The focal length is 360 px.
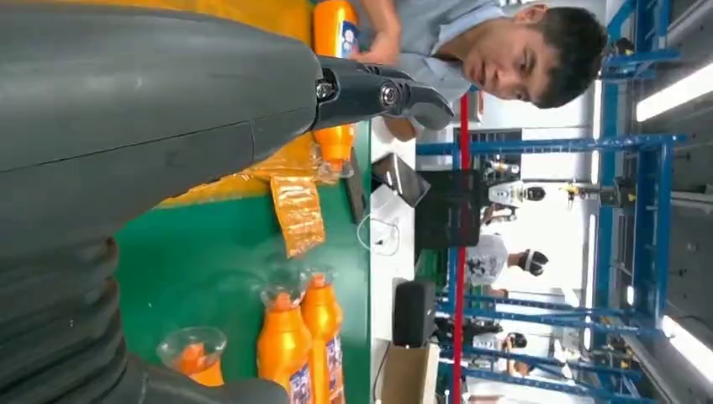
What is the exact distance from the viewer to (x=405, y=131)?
975 mm

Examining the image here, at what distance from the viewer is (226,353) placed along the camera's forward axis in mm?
439
